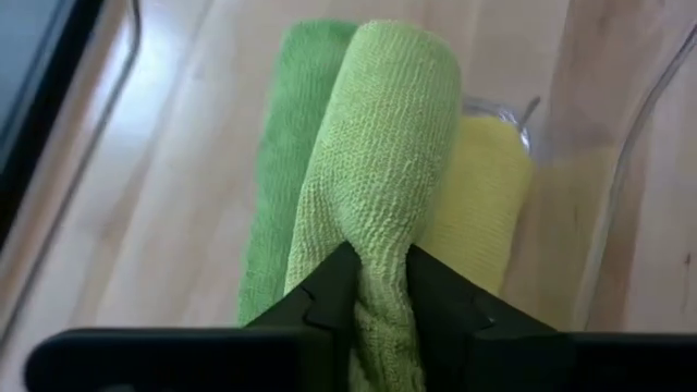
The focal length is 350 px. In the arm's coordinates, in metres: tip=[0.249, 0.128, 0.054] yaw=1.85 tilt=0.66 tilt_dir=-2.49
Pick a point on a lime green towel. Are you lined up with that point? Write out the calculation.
Lime green towel: pixel (381, 151)
Spot straight below the gripper: (383, 260)
Gap right in the picture ≈ 0.004 m
Gap up in the picture ≈ 0.028 m
Picture right, in the arm's axes = (cos(yaw), sin(yaw)) = (cos(1.85), sin(1.85)) = (-0.276, 0.961)
Picture up, in the arm's axes = (-sin(yaw), cos(yaw)) = (-0.961, -0.276)
Move = gap right × picture right + gap up × picture up = 0.004 × (-0.276, 0.961) + 0.028 × (-0.961, -0.276) = (-0.028, -0.004) m
New position = tip + move = (0.249, 0.128) + (-0.028, -0.004) = (0.221, 0.124) m
Length of the move = √((-0.028)² + (-0.004)²) = 0.028 m
Lined up (within 0.02 m)? 0.028 ≥ 0.02, so no
